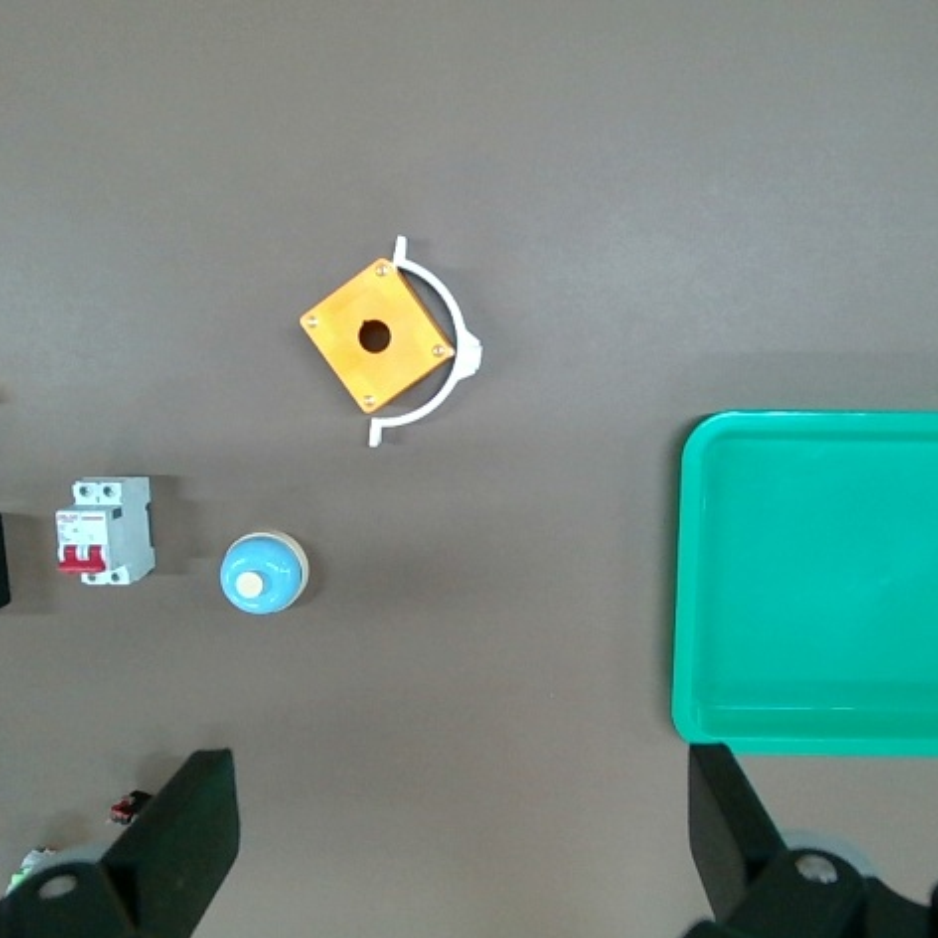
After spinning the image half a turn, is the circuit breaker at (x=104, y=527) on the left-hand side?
No.
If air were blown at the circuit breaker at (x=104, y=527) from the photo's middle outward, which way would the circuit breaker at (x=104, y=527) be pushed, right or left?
Left.
